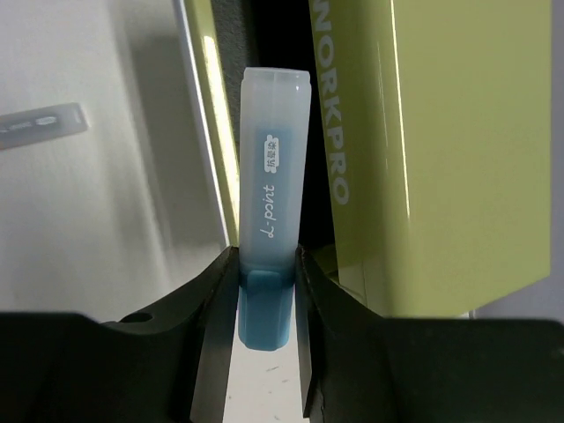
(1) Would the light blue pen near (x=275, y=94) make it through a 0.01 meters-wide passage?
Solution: No
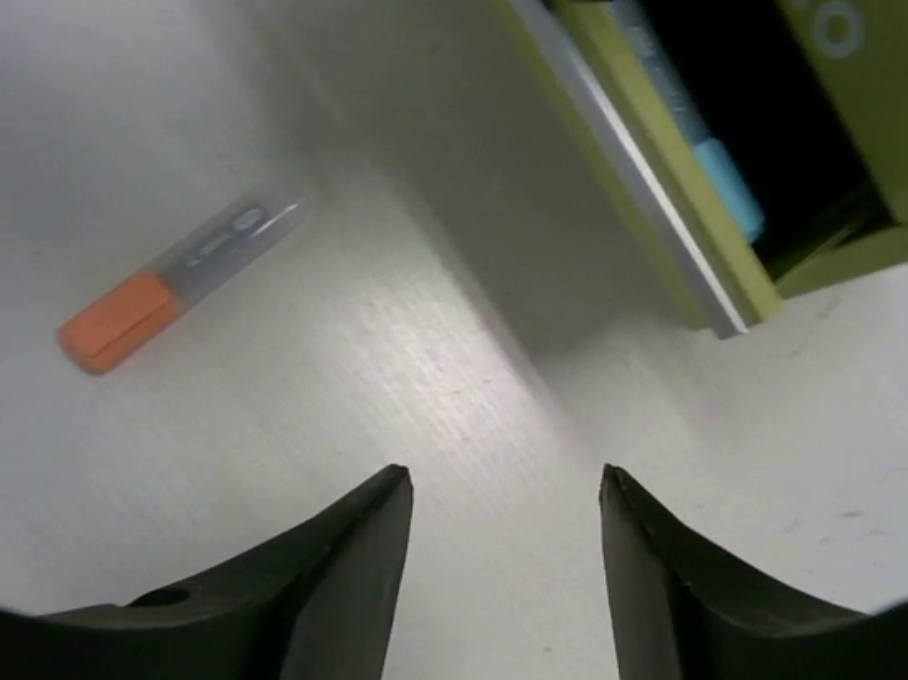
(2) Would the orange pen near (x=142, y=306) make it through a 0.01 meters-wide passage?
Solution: No
